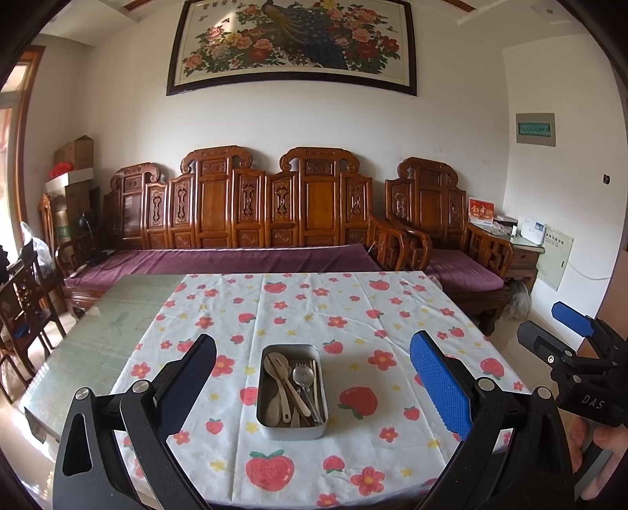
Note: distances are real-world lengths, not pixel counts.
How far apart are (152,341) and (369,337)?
23.61 inches

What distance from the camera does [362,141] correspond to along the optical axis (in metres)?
1.457

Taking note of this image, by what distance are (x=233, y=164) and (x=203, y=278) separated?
901 mm

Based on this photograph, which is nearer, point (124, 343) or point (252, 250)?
point (124, 343)

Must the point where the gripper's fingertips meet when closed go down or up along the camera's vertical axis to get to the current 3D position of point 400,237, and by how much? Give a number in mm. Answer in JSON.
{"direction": "up", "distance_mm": 172}

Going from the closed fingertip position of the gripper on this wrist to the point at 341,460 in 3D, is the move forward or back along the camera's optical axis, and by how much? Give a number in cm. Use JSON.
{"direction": "forward", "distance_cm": 17.8}

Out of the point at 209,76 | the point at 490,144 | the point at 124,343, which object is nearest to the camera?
the point at 124,343

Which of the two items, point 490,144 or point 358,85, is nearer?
point 358,85

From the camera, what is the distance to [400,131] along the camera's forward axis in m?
1.430

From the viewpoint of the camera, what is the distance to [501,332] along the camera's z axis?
4.314 ft

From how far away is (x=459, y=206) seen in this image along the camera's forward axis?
1.574 m

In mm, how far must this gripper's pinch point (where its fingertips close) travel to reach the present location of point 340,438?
353

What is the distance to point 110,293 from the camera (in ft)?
2.372

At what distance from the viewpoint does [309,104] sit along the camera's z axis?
4.383ft

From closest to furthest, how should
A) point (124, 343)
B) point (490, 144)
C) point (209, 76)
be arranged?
point (124, 343) → point (209, 76) → point (490, 144)

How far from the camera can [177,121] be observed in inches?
50.45

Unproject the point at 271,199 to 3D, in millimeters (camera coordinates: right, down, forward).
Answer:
(-274, -433, 1493)

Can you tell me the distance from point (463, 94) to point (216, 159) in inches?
78.02

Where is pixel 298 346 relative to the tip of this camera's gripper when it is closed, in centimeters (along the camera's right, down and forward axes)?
(-3.3, 14.1, 38.3)

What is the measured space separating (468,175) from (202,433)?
7.153 feet

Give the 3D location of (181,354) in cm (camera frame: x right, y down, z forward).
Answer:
(-33.2, 22.0, 51.6)

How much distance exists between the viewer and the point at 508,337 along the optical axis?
49.95 inches

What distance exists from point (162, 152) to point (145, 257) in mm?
776

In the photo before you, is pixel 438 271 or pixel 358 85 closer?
pixel 438 271

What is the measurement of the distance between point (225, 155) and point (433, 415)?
1660mm

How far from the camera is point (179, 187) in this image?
142.3 centimetres

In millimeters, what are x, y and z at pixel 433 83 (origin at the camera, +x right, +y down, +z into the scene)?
(906, -1392, 1267)
